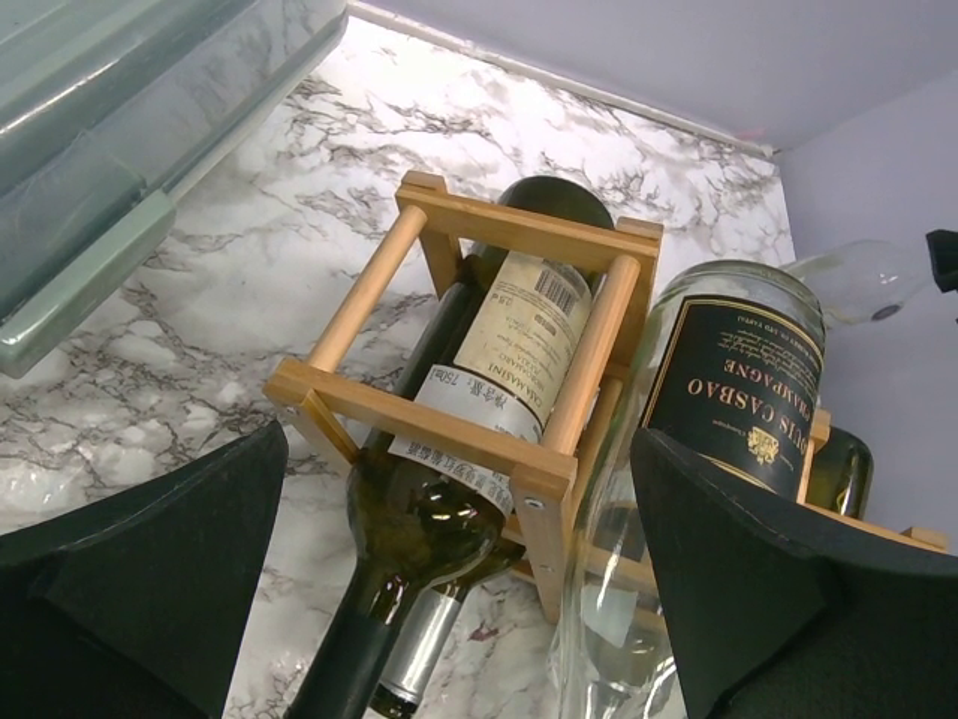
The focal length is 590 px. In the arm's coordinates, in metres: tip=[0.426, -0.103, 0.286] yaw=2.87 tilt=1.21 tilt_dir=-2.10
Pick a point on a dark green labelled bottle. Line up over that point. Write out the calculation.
Dark green labelled bottle: at (490, 360)
Going straight down, the gripper lands at: (229, 487)
Error right in the picture: about 0.065 m
Error up in the picture: about 0.049 m
Picture right, in the arm's axes = (cos(yaw), sin(yaw)) = (cos(2.87), sin(2.87)) = (-0.963, 0.268)
Picture up, in the arm's axes = (-sin(yaw), cos(yaw)) = (-0.268, -0.963)
Move = error right * picture right + error up * picture up = 0.065 * (-0.963, 0.268) + 0.049 * (-0.268, -0.963) = (-0.076, -0.030) m
Goal = tip + move = (0.426, -0.103) + (-0.076, -0.030) = (0.350, -0.133) m
Length of the move = sqrt((-0.076)^2 + (-0.030)^2) = 0.082 m
Lined up before the move (within 0.02 m)? 0.082 >= 0.02, so no
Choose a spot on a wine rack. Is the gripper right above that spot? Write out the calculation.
Wine rack: at (547, 472)
Going straight down, the gripper lands at: (229, 487)
Error right in the picture: about 0.053 m
Error up in the picture: about -0.004 m
Picture right, in the arm's axes = (cos(yaw), sin(yaw)) = (cos(2.87), sin(2.87)) = (-0.963, 0.268)
Picture up, in the arm's axes = (-sin(yaw), cos(yaw)) = (-0.268, -0.963)
Move = error right * picture right + error up * picture up = 0.053 * (-0.963, 0.268) + (-0.004) * (-0.268, -0.963) = (-0.050, 0.018) m
Goal = tip + move = (0.426, -0.103) + (-0.050, 0.018) = (0.376, -0.085) m
Length of the move = sqrt((-0.050)^2 + 0.018^2) = 0.053 m
Lined up (within 0.02 m)? 0.053 >= 0.02, so no
